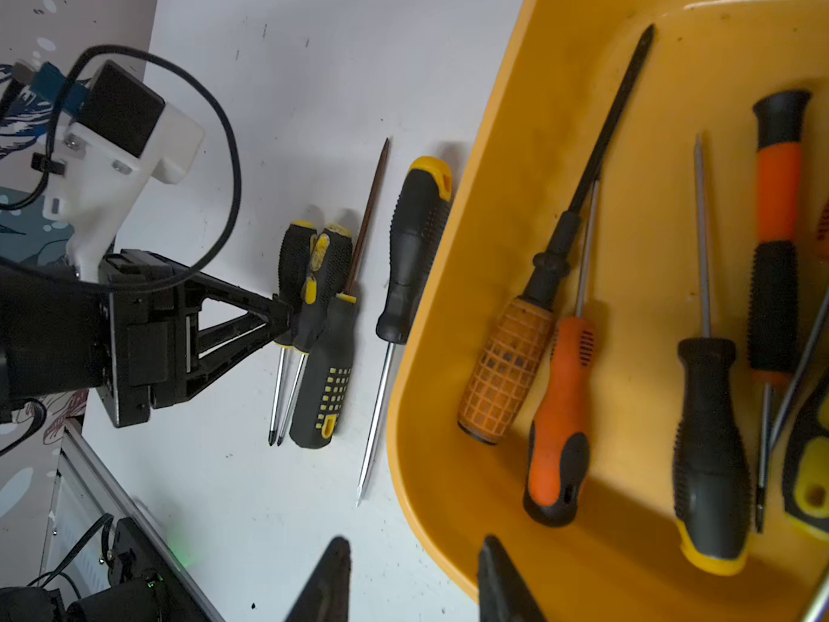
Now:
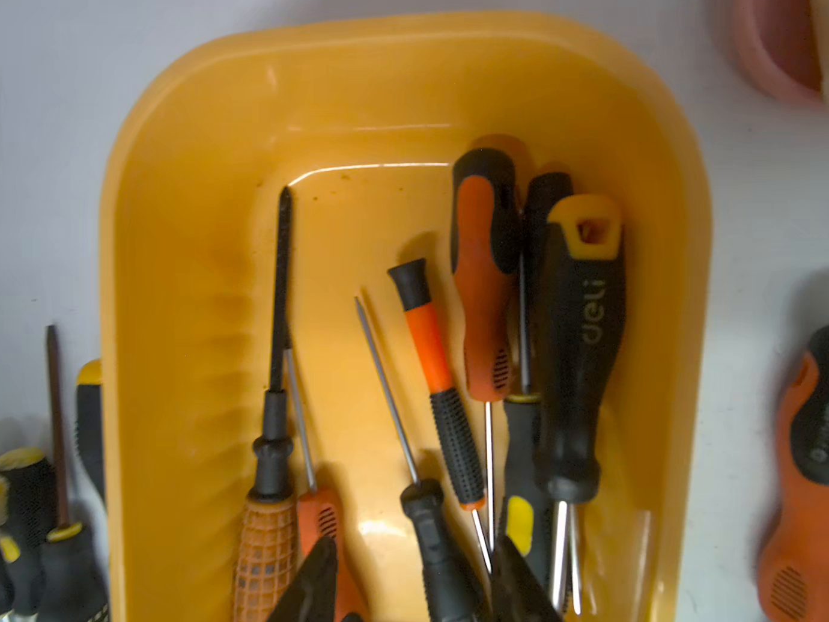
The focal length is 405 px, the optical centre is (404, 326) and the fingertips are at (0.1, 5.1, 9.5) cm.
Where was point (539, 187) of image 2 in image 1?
out of view
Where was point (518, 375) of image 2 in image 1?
out of view
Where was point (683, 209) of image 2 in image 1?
out of view
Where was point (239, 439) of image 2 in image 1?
[521, 252]
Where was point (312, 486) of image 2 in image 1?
[576, 313]
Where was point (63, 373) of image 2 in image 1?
[382, 180]
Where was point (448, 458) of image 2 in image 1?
[754, 319]
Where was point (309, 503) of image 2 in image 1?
[574, 320]
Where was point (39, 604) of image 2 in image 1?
[316, 341]
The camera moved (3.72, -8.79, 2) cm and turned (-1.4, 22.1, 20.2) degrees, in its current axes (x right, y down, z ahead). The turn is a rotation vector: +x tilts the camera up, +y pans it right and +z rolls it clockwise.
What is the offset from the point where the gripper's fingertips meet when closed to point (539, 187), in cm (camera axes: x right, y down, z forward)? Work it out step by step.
In image 1: out of view, so can't triangulate
Depth by eye ~ 13.7 cm
Right of the camera ~ 4.5 cm
Down from the camera ~ -4.4 cm
From the fingertips = (right, down, depth) - fingertips = (4.5, -4.4, 13.7) - (0.1, 5.1, 9.5) = (4.4, -9.5, 4.2) cm
Would the fingertips close on that exact spot? no
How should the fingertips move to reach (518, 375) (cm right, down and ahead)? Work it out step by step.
In image 1: out of view, so can't triangulate
Depth by eye ~ 15.2 cm
Right of the camera = (x - centre x) * depth / focal length = (518 - 404) * 15.2 / 405 = 4.3 cm
Down from the camera = (y - centre y) * depth / focal length = (375 - 326) * 15.2 / 405 = 1.8 cm
From the fingertips = (right, down, depth) - fingertips = (4.3, 1.8, 15.2) - (0.1, 5.1, 9.5) = (4.2, -3.3, 5.7) cm
Would the fingertips close on that exact spot? no
